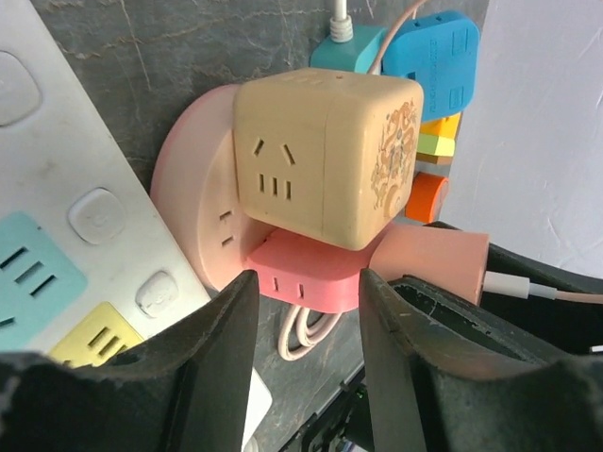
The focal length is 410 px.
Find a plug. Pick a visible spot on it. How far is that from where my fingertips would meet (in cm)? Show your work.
Where the fingertips would meet: pixel (306, 277), depth ≈ 14.9 cm
Plug: pixel (326, 122), depth ≈ 13.1 cm
Forward = object depth - fingertip depth = 13.1 - 14.9 = -1.8 cm
Right of the fingertips ≈ 0.7 cm
Down from the fingertips ≈ -5.2 cm
Total distance = √(forward² + right² + down²) = √((-1.8)² + 0.7² + (-5.2)²) = 5.5 cm
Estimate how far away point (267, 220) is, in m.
0.162
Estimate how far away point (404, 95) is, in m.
0.146
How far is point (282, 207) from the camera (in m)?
0.155
